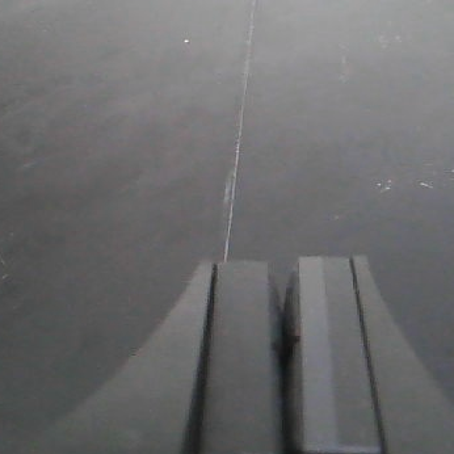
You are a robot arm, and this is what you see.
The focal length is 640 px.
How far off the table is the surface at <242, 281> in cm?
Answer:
14.0
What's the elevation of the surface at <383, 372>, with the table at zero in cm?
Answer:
14.6
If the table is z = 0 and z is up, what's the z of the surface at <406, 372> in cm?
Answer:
14.6
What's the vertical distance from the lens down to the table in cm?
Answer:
22.0
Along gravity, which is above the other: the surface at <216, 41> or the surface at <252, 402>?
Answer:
surface at <252, 402>
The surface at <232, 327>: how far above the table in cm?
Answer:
14.4
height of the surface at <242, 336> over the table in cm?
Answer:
14.4
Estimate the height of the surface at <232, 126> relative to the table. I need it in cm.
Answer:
0.0
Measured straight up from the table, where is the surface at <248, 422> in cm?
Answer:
14.8
